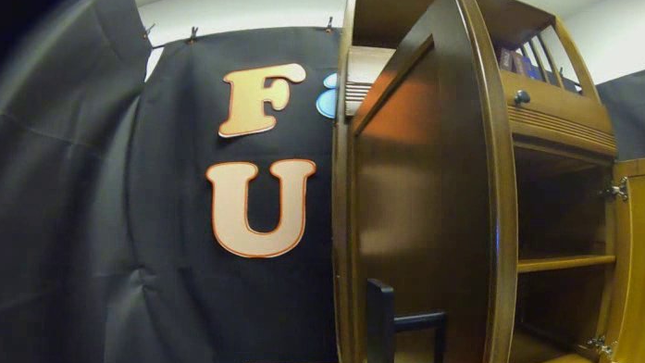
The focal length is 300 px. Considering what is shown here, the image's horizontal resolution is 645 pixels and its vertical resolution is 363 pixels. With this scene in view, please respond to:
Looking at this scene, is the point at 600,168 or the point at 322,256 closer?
the point at 600,168

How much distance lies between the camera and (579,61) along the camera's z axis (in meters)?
0.484

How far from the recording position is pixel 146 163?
2.761 ft

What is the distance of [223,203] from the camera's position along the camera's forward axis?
82.9 cm

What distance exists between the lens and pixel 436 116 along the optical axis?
6.35 inches

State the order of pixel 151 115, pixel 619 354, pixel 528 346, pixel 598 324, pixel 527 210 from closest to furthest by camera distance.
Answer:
pixel 619 354, pixel 598 324, pixel 528 346, pixel 527 210, pixel 151 115

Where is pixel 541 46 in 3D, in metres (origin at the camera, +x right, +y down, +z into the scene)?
(0.611, -0.530, 0.639)

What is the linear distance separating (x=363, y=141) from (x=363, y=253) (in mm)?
146

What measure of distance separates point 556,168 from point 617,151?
0.162 metres

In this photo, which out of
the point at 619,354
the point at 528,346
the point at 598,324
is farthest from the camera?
the point at 528,346

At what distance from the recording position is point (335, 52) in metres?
1.001

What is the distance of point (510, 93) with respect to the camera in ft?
1.309

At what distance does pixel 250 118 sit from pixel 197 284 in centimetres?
59.3

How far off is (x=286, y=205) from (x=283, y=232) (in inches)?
3.45

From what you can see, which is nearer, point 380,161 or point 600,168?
point 380,161

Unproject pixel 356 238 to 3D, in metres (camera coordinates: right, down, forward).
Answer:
(0.040, 0.076, 0.343)

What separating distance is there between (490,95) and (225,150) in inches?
33.36

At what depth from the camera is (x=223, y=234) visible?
2.666 ft

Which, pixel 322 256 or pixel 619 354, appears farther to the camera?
pixel 322 256

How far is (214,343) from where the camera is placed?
0.778m

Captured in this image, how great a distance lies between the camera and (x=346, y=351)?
338mm

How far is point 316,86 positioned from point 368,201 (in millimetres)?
745

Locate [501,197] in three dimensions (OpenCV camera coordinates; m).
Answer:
(0.071, 0.004, 0.103)
